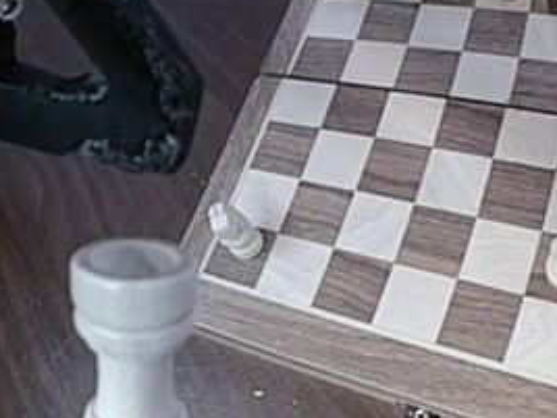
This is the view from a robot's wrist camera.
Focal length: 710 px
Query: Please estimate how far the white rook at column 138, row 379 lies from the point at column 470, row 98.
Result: Somewhere around 29.5 centimetres.
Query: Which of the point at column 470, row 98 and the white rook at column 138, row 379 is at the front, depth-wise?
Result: It's the white rook at column 138, row 379.
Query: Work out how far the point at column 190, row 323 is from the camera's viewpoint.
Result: The depth is 7.4 centimetres.
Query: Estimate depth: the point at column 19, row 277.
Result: Estimated at 42.9 centimetres.
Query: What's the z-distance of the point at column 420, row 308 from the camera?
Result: Roughly 30.2 centimetres from the viewpoint.
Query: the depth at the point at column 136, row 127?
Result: 9.2 centimetres.
